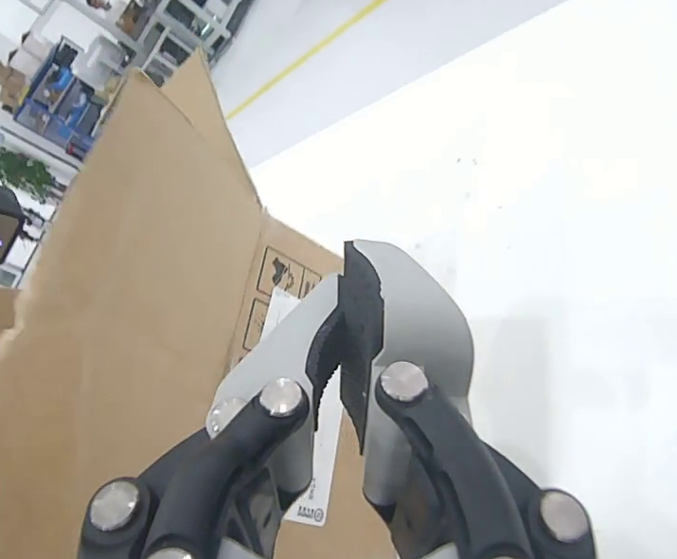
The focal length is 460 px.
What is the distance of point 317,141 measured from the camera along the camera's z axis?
0.672 m

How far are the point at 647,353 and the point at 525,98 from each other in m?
0.254

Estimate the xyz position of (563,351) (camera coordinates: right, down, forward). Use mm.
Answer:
(139, 44, 275)

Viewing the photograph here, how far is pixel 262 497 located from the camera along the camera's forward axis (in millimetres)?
80

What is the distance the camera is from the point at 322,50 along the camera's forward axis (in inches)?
106.24

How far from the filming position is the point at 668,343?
23.1 centimetres

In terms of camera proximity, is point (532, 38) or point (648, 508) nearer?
point (648, 508)

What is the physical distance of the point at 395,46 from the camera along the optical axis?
2.002 m

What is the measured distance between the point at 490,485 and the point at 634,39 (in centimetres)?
39.5

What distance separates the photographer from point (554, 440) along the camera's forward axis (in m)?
0.257

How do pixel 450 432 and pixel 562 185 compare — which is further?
pixel 562 185

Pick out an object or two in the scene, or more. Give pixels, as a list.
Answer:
- box wall (137,266)

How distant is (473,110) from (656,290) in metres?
0.262

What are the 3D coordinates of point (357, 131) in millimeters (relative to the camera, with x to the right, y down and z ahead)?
(22, -198, 596)

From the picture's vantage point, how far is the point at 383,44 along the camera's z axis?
6.918 feet

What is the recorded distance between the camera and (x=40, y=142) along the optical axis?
208.66 inches

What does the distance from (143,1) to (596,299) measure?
5565 mm
